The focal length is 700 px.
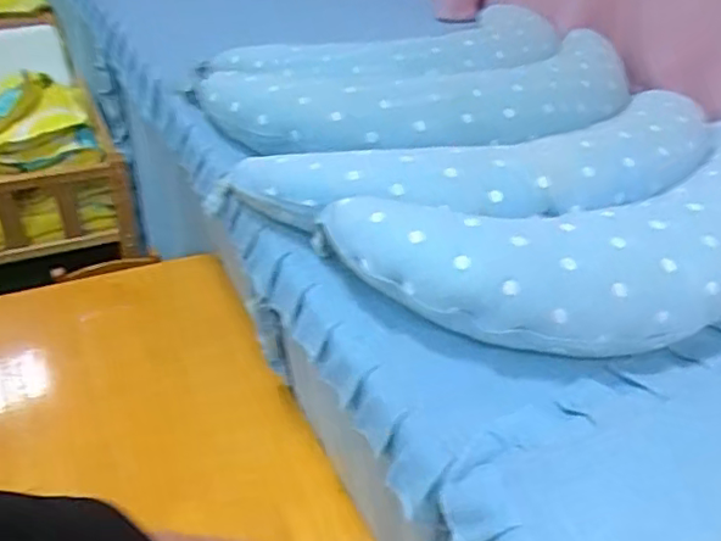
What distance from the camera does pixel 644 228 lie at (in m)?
0.96

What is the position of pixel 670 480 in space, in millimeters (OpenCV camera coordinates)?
(362, 245, 800)

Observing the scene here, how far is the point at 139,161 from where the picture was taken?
197.4 cm

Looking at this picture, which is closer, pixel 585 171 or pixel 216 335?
pixel 585 171

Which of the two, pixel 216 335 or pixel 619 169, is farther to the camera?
pixel 216 335

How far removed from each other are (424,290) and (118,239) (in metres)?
1.46

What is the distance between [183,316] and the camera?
157.1cm

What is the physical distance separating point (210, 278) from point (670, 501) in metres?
1.07

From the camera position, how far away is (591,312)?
0.90 metres

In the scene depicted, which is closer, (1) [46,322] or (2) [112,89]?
(1) [46,322]

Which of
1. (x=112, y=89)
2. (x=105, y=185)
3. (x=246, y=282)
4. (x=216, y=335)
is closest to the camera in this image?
(x=246, y=282)

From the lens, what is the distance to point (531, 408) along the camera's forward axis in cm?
87.7

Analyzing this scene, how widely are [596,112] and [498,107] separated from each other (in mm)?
250

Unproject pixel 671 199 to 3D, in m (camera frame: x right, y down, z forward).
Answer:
(0.483, -0.111, 1.064)

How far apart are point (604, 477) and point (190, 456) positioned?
2.755 ft

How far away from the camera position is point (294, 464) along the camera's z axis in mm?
1325

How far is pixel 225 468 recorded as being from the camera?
1.36 metres

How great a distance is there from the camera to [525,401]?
0.89 meters

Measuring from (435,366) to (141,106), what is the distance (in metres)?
0.92

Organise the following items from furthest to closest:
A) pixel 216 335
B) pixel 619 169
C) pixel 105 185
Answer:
pixel 105 185 > pixel 216 335 > pixel 619 169

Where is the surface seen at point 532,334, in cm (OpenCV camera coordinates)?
(22.7, 8.4, 90.9)

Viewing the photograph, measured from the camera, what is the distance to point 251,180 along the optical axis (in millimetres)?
1101

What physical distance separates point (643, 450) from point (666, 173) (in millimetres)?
515
